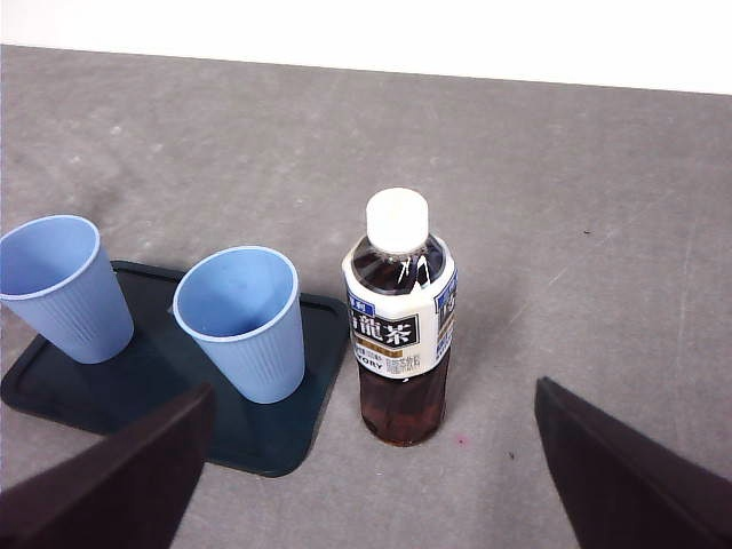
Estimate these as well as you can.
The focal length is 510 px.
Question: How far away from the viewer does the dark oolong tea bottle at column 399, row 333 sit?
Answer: 0.274 m.

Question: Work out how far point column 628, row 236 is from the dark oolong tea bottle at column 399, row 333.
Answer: 0.338 m.

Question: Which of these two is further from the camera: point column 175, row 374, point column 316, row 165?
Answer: Point column 316, row 165.

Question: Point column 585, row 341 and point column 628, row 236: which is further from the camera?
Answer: Point column 628, row 236.

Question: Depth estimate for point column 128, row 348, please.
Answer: 0.439 m.

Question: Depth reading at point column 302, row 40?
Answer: 0.726 m.

